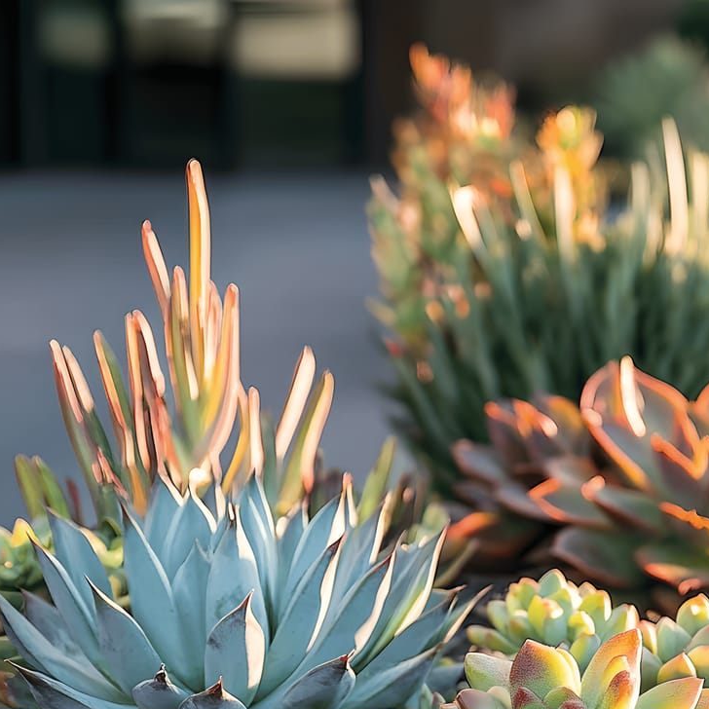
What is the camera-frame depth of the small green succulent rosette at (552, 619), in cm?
191.2
